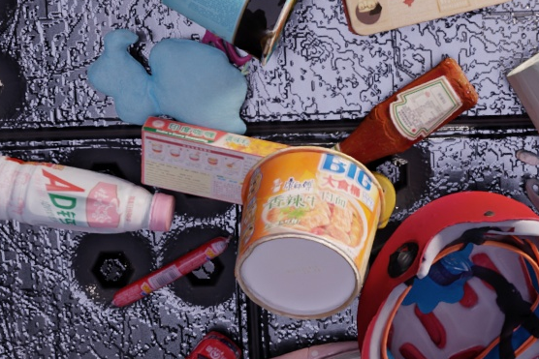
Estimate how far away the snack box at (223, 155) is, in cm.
92.7
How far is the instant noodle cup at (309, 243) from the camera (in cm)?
88.0
